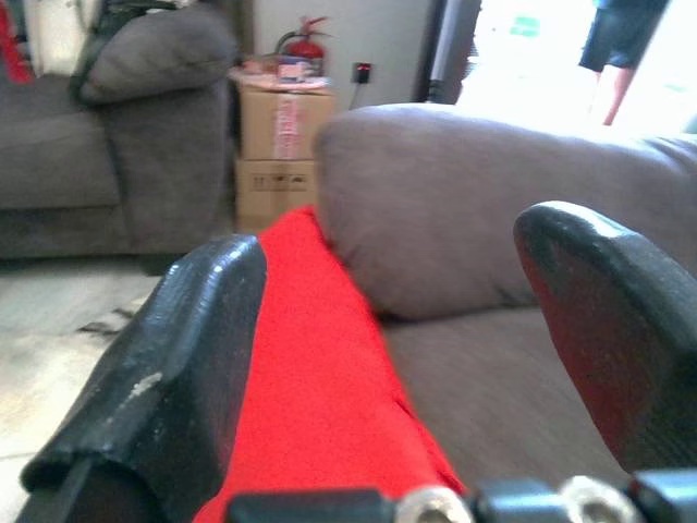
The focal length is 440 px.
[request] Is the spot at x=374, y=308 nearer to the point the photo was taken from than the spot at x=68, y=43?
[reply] yes
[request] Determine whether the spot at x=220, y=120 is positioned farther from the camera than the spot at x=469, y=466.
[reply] yes
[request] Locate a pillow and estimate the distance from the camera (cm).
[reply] x=315, y=381, 30.4 cm
